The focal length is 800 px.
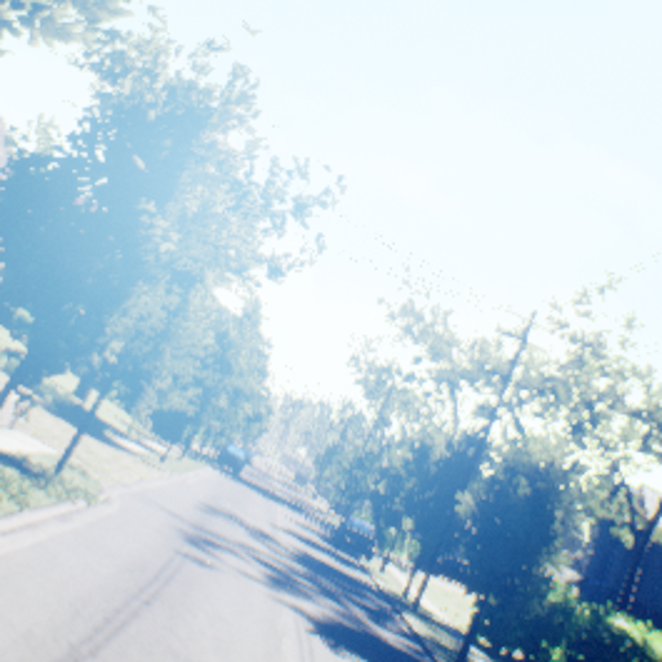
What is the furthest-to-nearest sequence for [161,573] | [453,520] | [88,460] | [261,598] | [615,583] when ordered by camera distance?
1. [615,583]
2. [453,520]
3. [88,460]
4. [261,598]
5. [161,573]

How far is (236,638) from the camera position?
13267mm

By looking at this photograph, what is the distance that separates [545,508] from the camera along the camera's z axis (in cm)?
2246

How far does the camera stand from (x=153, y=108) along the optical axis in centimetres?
1192

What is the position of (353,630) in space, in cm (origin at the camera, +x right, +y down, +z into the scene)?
(50, 650, 2014)

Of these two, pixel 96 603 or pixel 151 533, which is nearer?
pixel 96 603

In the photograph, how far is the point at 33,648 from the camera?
8.48 meters

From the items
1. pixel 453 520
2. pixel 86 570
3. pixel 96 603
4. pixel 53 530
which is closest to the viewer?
pixel 96 603

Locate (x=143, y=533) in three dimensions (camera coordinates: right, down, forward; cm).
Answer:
(-385, 389, 1762)

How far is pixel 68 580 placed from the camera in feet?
37.2

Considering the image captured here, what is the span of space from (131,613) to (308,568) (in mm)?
16368

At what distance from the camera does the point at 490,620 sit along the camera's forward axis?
33.7 metres

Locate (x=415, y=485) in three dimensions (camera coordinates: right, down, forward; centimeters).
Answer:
(351, 597, 3544)

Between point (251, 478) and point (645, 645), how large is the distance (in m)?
36.3

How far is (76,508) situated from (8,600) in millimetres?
6819

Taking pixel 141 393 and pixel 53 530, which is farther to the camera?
pixel 141 393

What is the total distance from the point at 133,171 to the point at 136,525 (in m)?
8.69

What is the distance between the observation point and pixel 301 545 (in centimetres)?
3338

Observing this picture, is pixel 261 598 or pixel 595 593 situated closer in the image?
pixel 261 598

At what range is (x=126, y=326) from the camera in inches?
486

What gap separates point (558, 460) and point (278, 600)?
918cm

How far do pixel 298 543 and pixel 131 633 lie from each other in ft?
77.5

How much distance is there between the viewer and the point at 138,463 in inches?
1183
